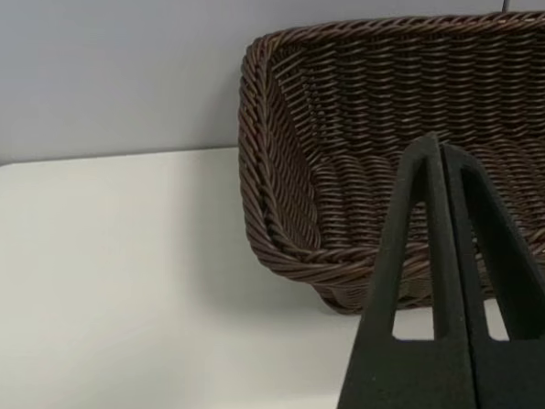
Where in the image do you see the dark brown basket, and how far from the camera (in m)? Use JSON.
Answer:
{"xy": [518, 120], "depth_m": 0.430}

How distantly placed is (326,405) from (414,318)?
0.246ft

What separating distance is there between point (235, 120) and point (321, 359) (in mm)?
202

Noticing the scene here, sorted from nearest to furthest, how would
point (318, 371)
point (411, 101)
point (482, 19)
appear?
point (318, 371)
point (482, 19)
point (411, 101)

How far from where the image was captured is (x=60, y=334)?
15.47 inches

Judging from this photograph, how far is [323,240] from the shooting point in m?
0.395

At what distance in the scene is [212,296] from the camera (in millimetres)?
395

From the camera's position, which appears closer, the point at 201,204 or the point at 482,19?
the point at 482,19

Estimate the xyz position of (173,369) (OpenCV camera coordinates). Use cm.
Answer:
(-5.4, 9.5, 36.4)

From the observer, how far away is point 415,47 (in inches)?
15.48

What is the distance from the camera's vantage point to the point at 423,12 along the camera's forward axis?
391mm

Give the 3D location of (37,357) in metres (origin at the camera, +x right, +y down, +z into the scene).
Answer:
(-0.135, 0.089, 0.385)

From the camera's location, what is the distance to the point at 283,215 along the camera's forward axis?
1.085ft

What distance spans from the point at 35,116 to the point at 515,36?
0.351 m

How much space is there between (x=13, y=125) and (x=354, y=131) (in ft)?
0.822

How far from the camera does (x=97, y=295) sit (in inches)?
16.07

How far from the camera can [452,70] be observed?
0.404 metres

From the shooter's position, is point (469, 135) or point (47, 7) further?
point (469, 135)
